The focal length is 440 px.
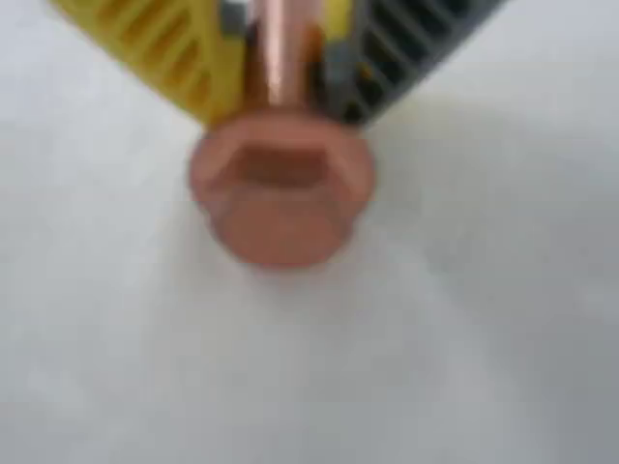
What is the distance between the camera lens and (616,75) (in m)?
0.12

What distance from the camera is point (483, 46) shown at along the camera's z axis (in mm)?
114

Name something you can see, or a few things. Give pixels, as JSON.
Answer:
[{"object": "bolt", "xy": [280, 189]}]
